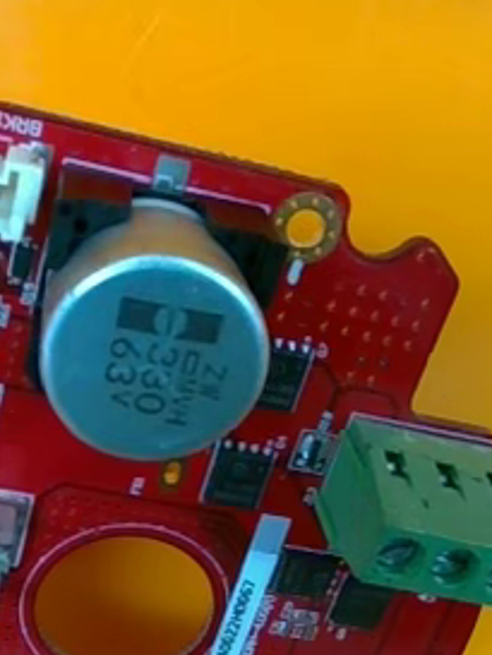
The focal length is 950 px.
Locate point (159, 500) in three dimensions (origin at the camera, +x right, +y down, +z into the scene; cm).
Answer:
(-0.9, 1.8, 9.9)

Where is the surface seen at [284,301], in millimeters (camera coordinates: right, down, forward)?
(4, -2, 96)

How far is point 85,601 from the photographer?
0.364 ft

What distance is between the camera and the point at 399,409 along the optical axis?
0.102m

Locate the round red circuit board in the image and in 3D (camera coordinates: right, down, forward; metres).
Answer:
(162, 490), at (-0.009, 0.017, 0.099)

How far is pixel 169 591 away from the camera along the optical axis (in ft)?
0.375

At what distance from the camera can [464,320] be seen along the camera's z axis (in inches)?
4.60

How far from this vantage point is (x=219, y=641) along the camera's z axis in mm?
106

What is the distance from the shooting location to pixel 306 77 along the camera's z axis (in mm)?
108

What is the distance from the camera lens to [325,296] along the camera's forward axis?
0.317 ft

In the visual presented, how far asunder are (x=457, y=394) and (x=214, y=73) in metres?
0.048

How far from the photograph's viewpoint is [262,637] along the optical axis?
107 mm
